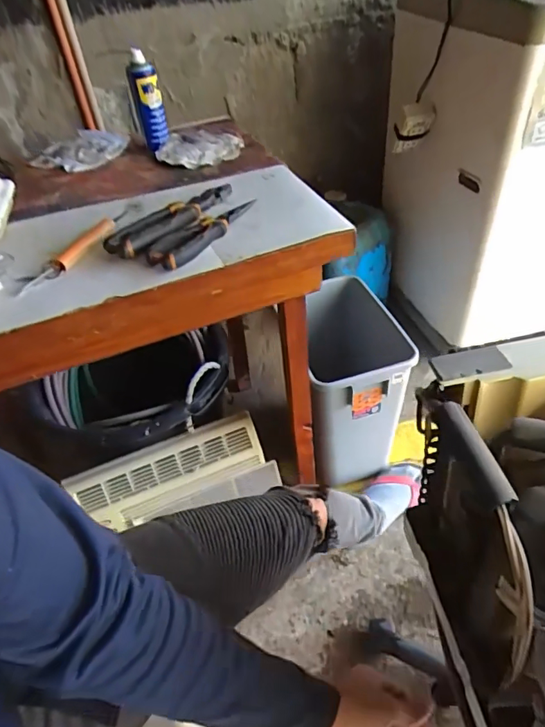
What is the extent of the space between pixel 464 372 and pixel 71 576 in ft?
1.196

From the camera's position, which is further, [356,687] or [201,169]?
[201,169]

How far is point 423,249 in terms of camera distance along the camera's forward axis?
1428 mm

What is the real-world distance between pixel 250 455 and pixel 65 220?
0.578 meters

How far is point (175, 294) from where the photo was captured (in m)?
0.625

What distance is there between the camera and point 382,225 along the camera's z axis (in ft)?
4.543

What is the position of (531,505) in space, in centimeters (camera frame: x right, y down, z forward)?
(21.3, 11.6, 40.3)

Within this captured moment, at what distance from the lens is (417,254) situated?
1447 millimetres

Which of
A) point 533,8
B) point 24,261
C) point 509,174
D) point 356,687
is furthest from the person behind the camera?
point 509,174

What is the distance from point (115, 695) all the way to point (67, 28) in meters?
1.347

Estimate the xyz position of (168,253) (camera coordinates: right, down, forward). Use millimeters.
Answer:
(-129, -136, 610)

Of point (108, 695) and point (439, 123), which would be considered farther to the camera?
point (439, 123)

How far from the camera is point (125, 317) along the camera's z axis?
2.035 feet

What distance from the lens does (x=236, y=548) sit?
0.612 metres

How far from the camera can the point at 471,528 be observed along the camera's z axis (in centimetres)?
50.4

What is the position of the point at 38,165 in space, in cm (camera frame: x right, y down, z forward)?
(-44.7, -37.9, 93.9)

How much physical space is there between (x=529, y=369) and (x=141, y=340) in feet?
1.593

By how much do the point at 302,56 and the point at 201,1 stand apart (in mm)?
339

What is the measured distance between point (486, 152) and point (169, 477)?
1003 millimetres

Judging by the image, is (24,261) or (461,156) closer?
(24,261)

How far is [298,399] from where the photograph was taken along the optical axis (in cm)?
93.2

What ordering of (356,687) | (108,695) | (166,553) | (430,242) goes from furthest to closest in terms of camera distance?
(430,242) > (166,553) > (356,687) > (108,695)

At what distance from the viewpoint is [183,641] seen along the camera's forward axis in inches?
16.94
